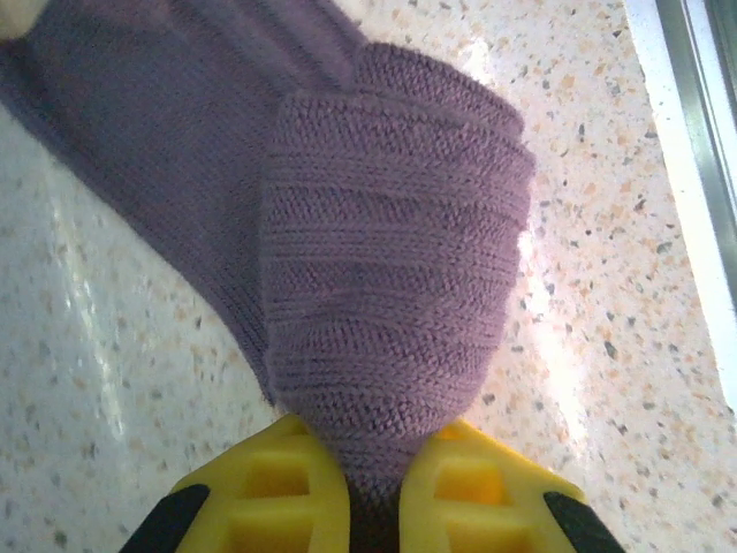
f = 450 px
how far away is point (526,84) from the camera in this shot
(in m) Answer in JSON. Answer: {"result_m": 0.13}
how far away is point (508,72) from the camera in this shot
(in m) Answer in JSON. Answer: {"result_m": 0.13}
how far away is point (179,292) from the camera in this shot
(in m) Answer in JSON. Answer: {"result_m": 0.12}
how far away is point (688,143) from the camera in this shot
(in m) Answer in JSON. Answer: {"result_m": 0.13}
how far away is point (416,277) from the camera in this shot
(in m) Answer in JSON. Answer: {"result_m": 0.07}
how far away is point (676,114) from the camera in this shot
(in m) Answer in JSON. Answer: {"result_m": 0.13}
